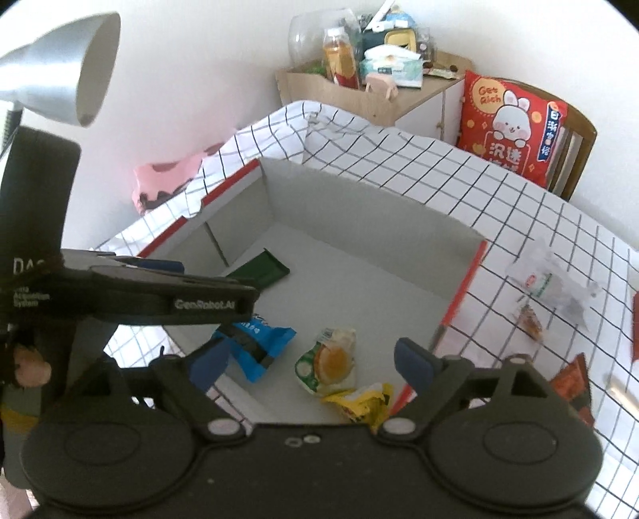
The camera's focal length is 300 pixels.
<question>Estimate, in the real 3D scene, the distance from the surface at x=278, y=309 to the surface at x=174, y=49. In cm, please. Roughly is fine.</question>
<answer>58 centimeters</answer>
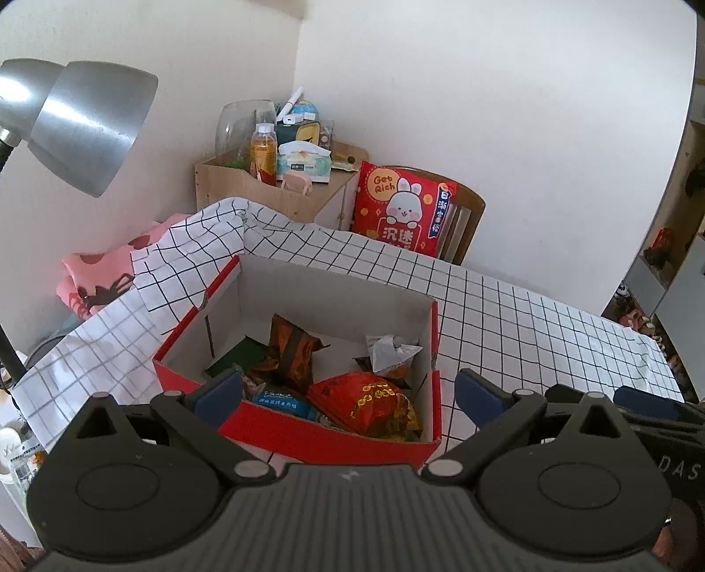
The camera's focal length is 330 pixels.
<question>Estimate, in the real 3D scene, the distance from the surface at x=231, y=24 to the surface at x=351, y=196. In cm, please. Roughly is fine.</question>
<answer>68 centimeters</answer>
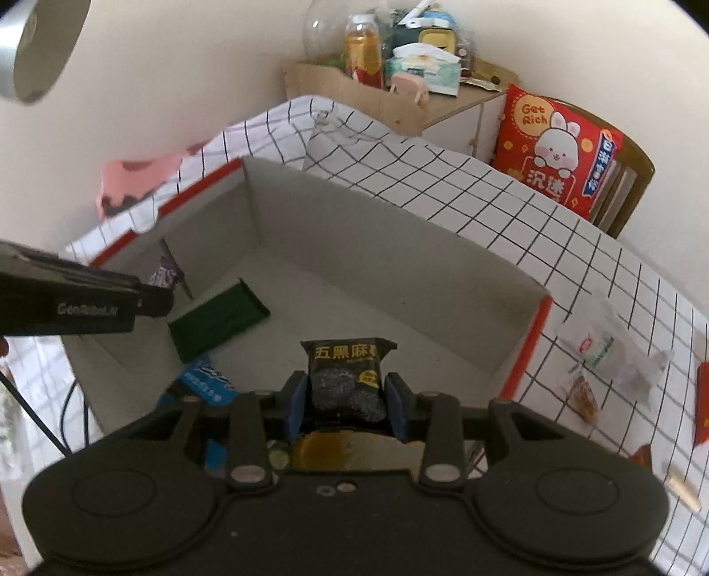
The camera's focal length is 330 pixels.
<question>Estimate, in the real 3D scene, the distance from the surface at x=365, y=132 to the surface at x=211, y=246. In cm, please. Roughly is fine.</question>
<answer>36 centimeters</answer>
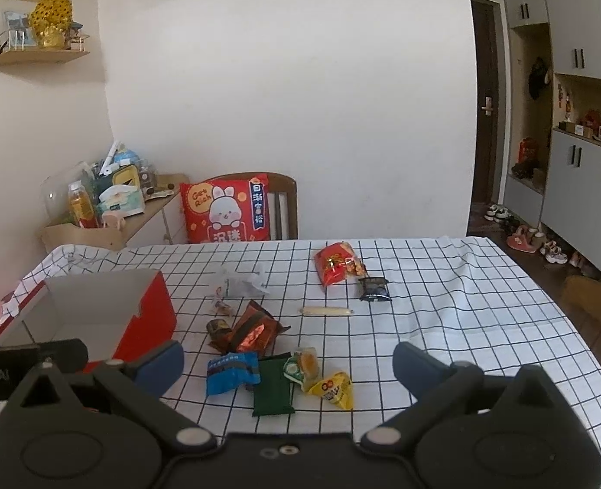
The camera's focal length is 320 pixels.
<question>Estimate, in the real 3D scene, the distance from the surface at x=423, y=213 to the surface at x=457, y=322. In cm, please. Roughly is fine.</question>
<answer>99 centimeters</answer>
